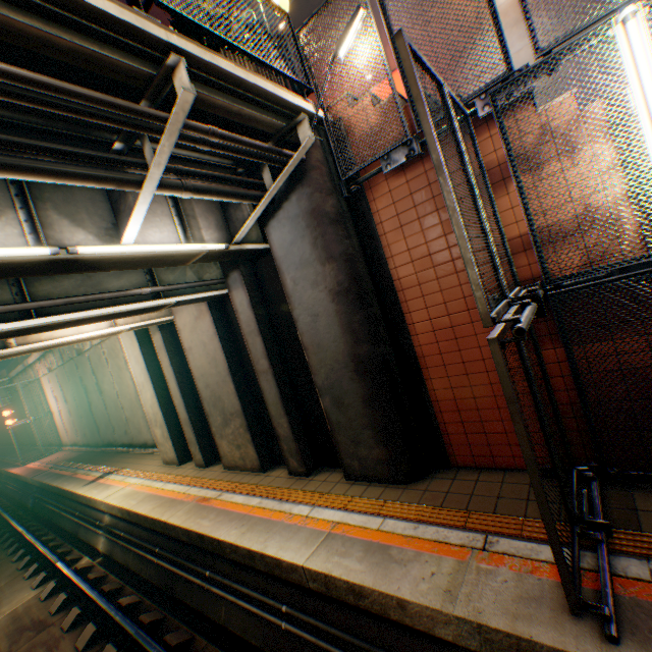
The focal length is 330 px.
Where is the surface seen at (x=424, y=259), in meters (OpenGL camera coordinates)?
(1.49, 1.01, -4.93)

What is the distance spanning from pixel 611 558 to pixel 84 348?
18.5 metres

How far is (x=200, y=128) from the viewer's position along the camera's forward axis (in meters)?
3.67

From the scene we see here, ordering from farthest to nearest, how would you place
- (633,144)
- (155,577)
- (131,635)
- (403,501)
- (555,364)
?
(155,577) > (131,635) > (403,501) > (555,364) > (633,144)

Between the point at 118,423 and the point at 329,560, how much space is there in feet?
46.5

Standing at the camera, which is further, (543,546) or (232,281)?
(232,281)

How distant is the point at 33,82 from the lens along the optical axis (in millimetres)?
2525

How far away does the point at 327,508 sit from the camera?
534cm

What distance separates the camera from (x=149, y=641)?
4.96 metres

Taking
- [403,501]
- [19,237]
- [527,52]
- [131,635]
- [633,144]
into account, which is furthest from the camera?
[527,52]

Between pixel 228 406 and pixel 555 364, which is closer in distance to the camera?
pixel 555 364

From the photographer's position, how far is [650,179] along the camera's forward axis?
339cm

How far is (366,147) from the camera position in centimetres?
508

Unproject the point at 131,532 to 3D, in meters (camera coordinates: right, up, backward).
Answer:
(-4.84, -5.14, -8.12)

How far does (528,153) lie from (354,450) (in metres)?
5.08

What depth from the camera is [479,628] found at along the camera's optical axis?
294 cm

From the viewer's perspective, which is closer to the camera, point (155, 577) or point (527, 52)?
point (155, 577)

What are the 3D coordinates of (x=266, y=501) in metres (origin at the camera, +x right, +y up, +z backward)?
(-1.13, -3.34, -6.20)

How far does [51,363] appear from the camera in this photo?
1895cm

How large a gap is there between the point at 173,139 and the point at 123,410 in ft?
45.9

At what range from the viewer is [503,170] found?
4113 mm

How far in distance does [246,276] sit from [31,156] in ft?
11.9

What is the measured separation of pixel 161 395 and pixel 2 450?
38.2m
